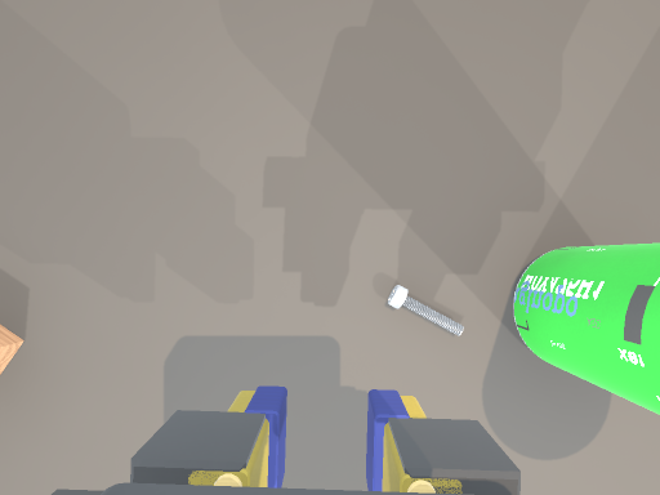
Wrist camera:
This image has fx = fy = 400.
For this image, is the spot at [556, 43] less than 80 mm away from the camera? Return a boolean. false
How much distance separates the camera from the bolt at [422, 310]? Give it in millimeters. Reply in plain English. Its depth is about 172 mm.
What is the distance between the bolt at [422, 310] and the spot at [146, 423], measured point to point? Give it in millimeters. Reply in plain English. Around 130 mm, point to point.
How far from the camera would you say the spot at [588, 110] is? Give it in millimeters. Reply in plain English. Somewhere near 182 mm.
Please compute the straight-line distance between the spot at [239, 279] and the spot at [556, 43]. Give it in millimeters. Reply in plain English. That's roughly 179 mm.
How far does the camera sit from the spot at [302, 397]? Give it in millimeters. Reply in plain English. Roughly 177 mm.
